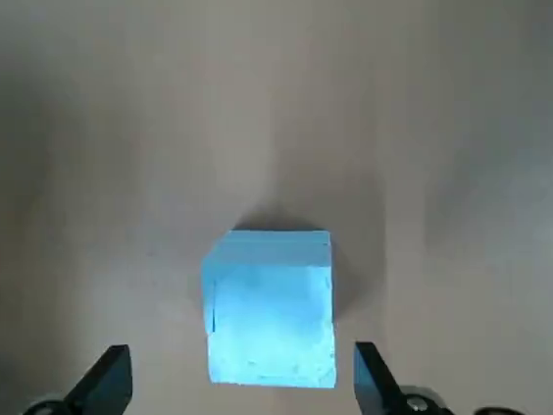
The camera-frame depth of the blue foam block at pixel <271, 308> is 15.6 centimeters.
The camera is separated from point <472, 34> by 18.7 centimeters.
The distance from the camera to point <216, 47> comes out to 19.9 centimeters.
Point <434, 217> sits 20.6 centimeters from the camera.
